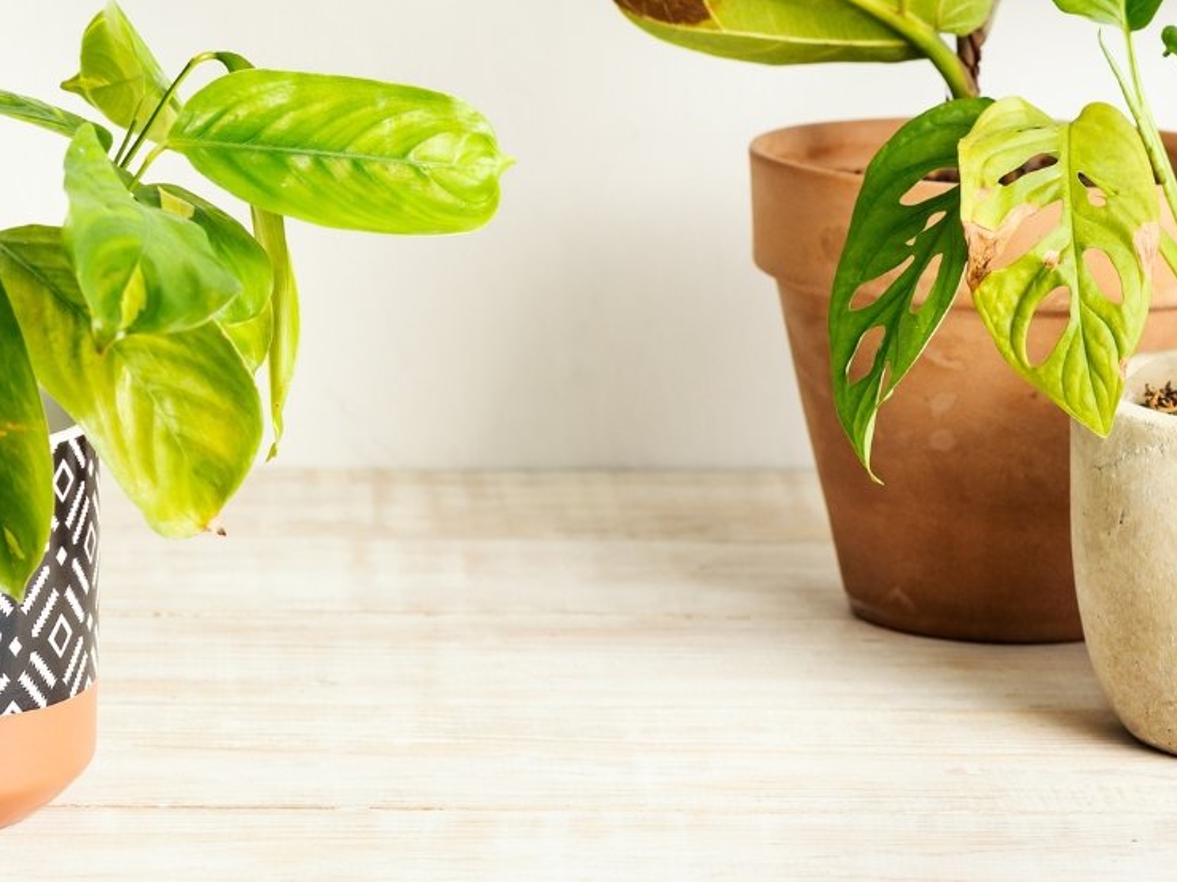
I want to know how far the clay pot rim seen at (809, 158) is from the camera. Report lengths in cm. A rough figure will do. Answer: 132 centimeters.
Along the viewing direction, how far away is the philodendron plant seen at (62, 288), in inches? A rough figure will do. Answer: 40 inches.
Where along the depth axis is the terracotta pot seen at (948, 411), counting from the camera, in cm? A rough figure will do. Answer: 122 centimeters.
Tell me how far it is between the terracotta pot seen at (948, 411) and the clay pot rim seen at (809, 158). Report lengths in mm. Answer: 131 millimeters.
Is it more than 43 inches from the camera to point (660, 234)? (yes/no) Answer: Yes.
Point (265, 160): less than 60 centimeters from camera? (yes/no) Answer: No.
